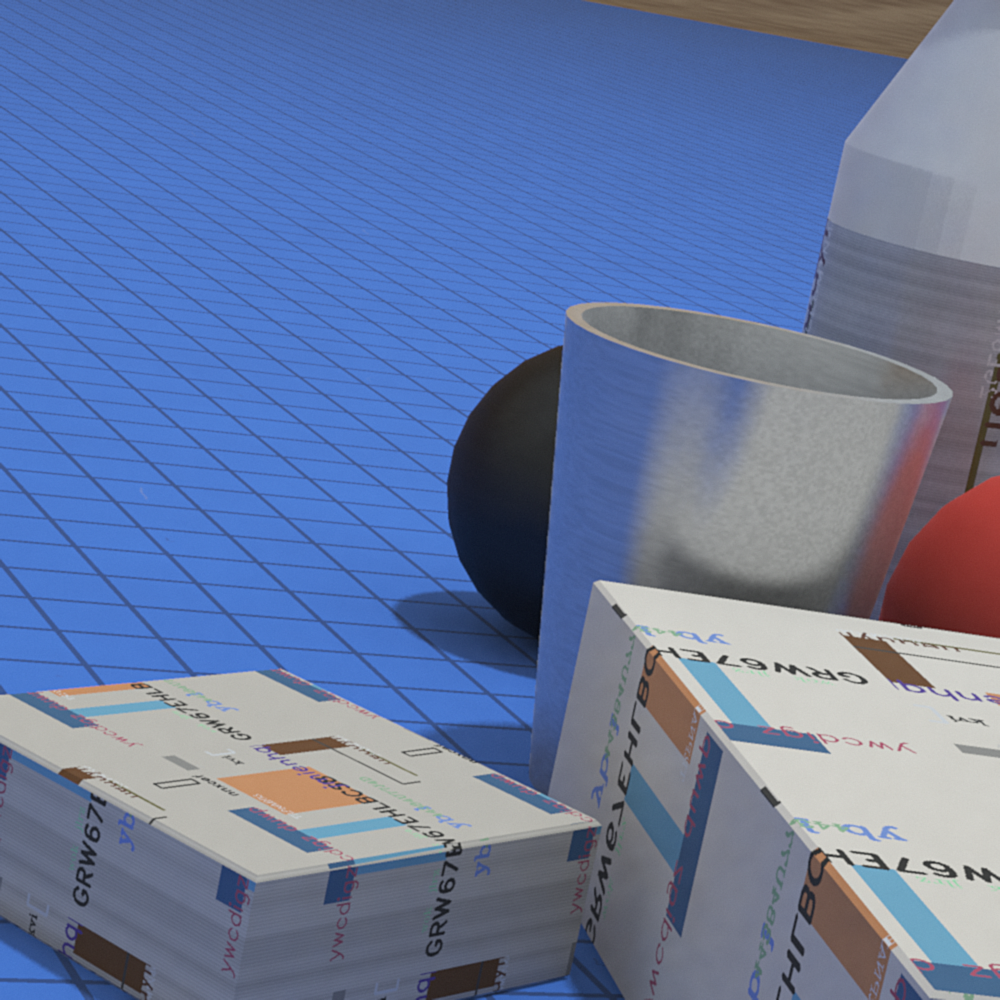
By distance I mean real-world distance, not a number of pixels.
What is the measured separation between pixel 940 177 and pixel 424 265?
599mm

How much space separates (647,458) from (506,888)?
0.357 feet

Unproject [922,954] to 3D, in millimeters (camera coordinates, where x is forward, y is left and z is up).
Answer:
(393, -54, -58)

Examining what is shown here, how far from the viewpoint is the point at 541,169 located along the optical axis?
1.708m

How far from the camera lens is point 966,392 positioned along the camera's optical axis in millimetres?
686

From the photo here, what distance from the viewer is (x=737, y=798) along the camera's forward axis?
462 mm

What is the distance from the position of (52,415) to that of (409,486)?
3.95 inches

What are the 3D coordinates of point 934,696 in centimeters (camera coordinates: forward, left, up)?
(52.3, -7.4, -3.3)

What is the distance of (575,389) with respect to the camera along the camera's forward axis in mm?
582

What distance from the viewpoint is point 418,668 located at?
672 mm

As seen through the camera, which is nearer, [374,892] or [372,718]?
[374,892]

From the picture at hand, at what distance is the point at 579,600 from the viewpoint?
23.03 inches

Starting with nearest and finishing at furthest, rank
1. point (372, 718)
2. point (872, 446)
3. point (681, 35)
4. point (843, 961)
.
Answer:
point (843, 961), point (372, 718), point (872, 446), point (681, 35)

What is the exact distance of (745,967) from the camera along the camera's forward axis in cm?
44.7

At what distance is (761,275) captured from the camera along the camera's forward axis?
4.754 feet

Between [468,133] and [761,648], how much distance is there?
1314 mm

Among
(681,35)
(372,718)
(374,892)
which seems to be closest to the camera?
(374,892)

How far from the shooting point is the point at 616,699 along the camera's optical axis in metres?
0.532

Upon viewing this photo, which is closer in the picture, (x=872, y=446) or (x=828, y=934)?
(x=828, y=934)

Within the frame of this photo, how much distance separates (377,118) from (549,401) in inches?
44.80

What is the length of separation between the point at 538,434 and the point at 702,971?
232mm

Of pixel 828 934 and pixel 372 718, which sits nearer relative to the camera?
pixel 828 934

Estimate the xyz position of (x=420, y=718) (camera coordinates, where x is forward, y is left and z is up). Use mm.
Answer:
(636, 16, -45)
